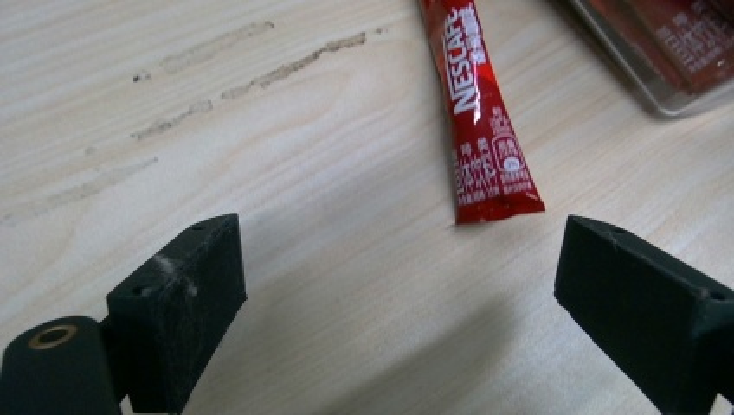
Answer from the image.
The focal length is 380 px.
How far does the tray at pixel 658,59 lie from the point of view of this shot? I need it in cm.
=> 13.0 centimetres
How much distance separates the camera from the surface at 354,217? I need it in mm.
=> 122 millimetres
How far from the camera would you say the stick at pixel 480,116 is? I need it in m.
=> 0.118 metres
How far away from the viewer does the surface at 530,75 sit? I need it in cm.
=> 14.6 centimetres
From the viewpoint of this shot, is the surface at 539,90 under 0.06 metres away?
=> no
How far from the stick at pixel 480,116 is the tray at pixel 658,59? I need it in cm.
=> 7.1 centimetres
